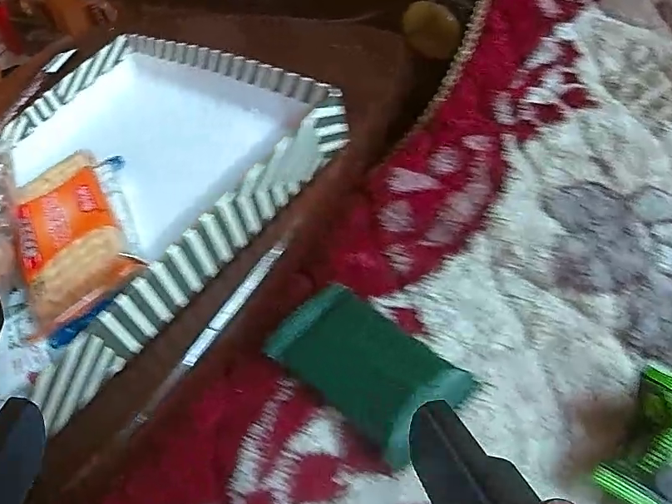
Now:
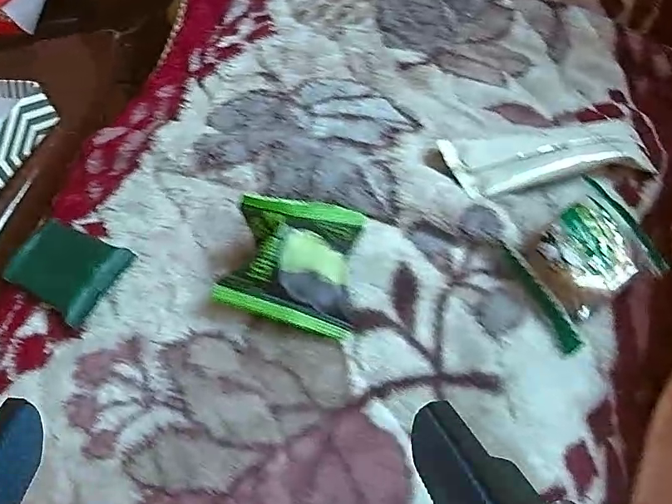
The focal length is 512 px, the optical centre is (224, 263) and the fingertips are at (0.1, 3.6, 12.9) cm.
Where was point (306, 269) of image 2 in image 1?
out of view
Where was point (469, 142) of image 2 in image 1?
out of view
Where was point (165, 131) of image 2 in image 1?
[505, 211]
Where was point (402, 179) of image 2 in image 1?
out of view
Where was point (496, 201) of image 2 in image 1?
out of view
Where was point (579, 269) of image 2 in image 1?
out of view
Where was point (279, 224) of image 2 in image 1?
out of view
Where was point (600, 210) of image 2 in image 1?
out of view
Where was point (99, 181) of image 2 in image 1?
[405, 248]
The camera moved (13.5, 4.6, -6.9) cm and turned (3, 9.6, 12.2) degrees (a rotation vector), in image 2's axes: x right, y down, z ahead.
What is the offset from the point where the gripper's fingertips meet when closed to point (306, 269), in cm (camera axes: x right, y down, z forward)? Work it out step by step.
In image 1: out of view, so can't triangulate
Estimated depth ~ 22.0 cm
Right of the camera = (x - centre x) * depth / focal length = (306 - 224) * 22.0 / 512 = 3.5 cm
Down from the camera = (y - centre y) * depth / focal length = (269 - 263) * 22.0 / 512 = 0.3 cm
From the fingertips = (right, down, depth) - fingertips = (3.5, 0.3, 22.0) - (0.1, 3.6, 12.9) = (3.4, -3.3, 9.1) cm
Between the fingers? no
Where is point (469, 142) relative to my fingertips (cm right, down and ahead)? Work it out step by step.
In image 1: out of view, so can't triangulate
Estimated depth ~ 26.0 cm
Right of the camera ~ 13.8 cm
Down from the camera ~ -6.8 cm
From the fingertips = (right, down, depth) - fingertips = (13.8, -6.8, 26.0) - (0.1, 3.6, 12.9) = (13.7, -10.4, 13.1) cm
Between the fingers? no
